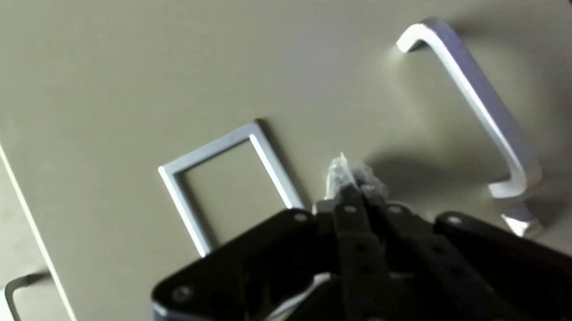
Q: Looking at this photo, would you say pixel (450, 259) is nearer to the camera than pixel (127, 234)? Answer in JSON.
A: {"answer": true}
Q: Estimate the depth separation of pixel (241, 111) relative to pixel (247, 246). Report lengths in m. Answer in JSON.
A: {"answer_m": 0.073}
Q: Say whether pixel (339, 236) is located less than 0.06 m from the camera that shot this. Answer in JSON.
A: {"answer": false}
